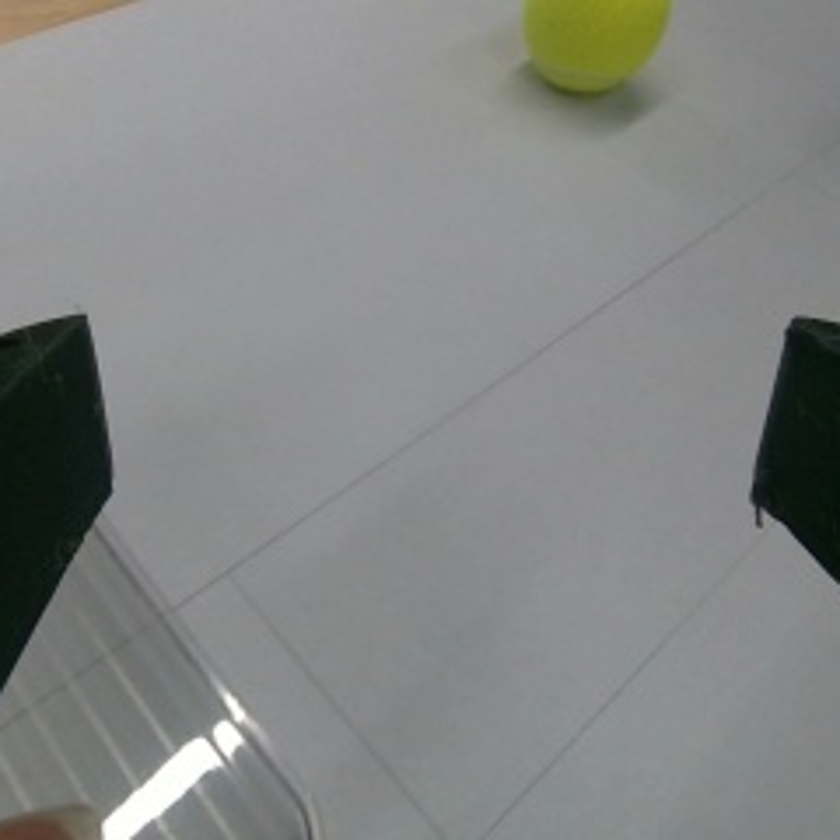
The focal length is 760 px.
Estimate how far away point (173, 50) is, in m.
0.372
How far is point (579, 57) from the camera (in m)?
0.339
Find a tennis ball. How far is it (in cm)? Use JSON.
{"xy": [582, 57], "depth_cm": 33.8}
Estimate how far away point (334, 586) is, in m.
0.208
